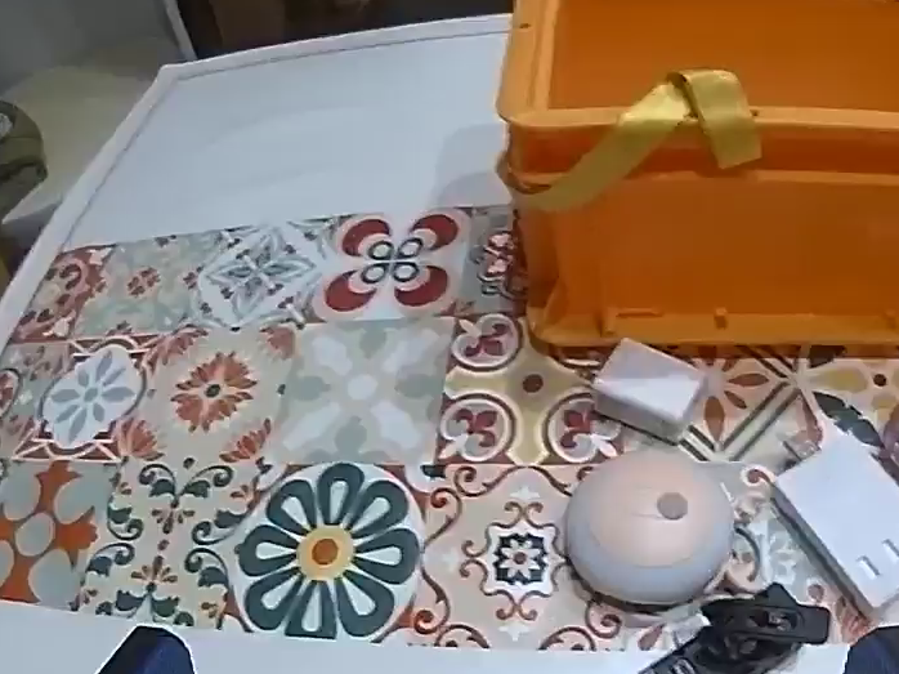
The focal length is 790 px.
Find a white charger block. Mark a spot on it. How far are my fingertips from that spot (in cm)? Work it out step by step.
Where the fingertips would meet: pixel (517, 616), depth ≈ 13.1 cm
White charger block: pixel (645, 391), depth ≈ 36.9 cm
Ahead = object depth − fingertip depth = 36.9 − 13.1 = 23.8 cm
Right of the fingertips ≈ 6.0 cm
Down from the fingertips ≈ -4.4 cm
Distance = √(ahead² + right² + down²) = √(23.8² + 6.0² + (-4.4)²) = 24.9 cm
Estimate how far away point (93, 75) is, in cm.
134.9
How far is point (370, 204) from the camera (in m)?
0.521
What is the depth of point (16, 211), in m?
1.064
